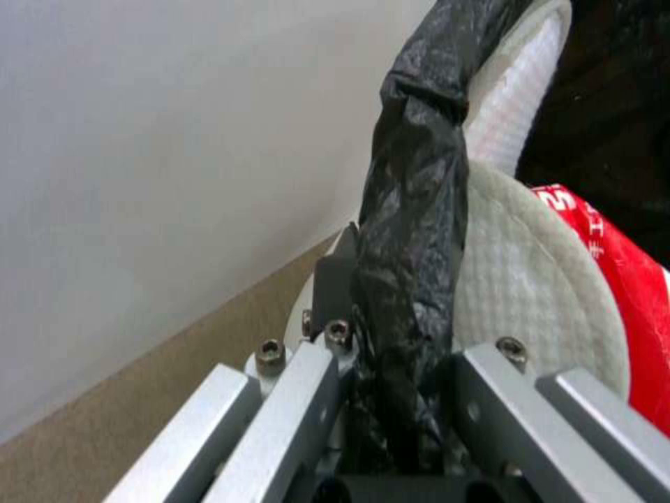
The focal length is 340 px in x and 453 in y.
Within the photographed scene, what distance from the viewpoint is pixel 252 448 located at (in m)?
0.067

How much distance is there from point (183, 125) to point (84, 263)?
0.135 metres

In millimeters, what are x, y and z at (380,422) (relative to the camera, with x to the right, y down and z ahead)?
(12, 34, 92)

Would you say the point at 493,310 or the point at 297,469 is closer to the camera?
the point at 297,469

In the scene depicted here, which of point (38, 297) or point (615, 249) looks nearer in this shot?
point (615, 249)

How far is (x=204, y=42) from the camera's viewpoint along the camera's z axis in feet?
0.970

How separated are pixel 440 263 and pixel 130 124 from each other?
29.4 centimetres

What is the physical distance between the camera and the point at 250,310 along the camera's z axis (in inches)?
18.56

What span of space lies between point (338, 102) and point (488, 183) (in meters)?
0.330

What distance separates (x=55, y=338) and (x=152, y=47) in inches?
9.24

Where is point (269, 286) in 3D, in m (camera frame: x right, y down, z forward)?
(-0.092, 0.037, 0.490)

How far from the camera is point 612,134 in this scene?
0.572 feet

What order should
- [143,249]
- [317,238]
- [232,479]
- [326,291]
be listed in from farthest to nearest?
1. [317,238]
2. [143,249]
3. [326,291]
4. [232,479]

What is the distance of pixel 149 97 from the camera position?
0.289 m

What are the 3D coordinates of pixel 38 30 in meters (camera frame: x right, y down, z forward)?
(-0.213, -0.120, 0.244)

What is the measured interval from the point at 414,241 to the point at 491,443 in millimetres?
42

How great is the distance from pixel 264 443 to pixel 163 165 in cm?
31.0

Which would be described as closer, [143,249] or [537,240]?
[537,240]

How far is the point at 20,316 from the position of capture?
304 mm

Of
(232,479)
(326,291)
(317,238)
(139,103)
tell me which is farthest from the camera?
(317,238)

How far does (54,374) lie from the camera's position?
0.351m

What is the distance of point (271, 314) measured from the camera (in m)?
0.478

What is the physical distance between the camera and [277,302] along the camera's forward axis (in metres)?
0.486
